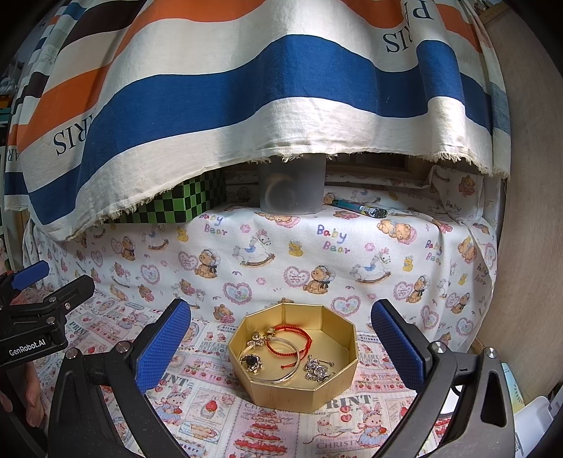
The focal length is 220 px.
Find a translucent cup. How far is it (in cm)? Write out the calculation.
Location: (291, 190)
Edge pixels: (258, 186), (324, 183)
Span in pixels = √((324 - 258)² + (186 - 183)²) = 66 px
True span ≈ 7.6 cm
Distance = focal length × true span / span in pixels = 220 × 7.6 / 66 = 25.3 cm
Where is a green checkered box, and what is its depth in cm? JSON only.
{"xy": [183, 204], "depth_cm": 20.6}
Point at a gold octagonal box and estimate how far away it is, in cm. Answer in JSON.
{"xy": [338, 384], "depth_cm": 14.9}
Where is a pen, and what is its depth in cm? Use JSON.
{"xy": [359, 208], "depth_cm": 24.6}
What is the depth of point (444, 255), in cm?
19.9
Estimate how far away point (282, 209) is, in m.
0.240
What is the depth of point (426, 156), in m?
0.187
